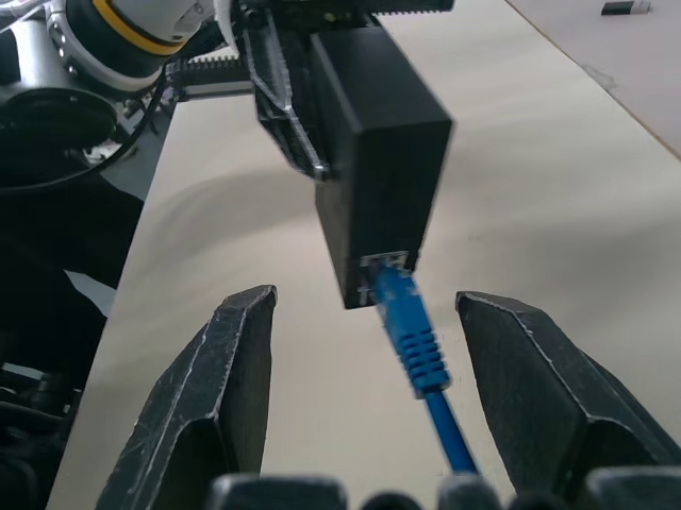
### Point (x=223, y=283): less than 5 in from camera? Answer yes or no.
no

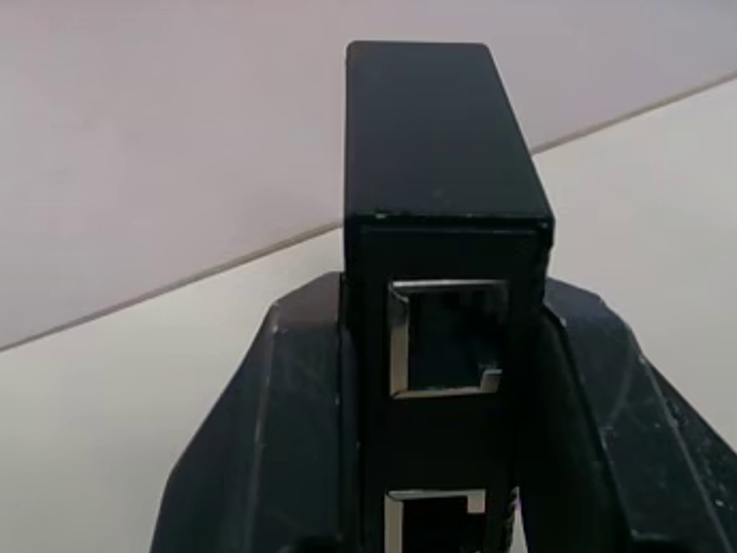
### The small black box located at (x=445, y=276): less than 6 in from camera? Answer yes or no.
yes

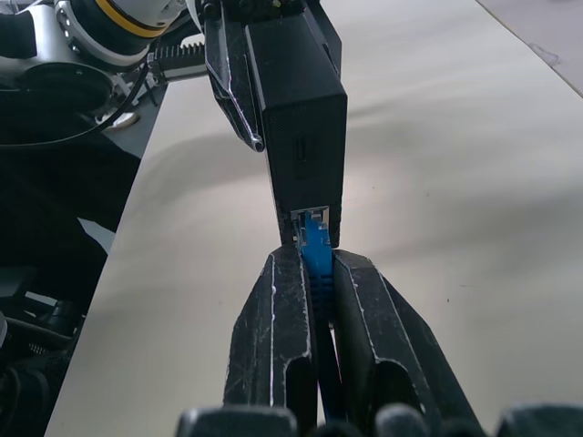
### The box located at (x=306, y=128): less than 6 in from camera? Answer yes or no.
yes

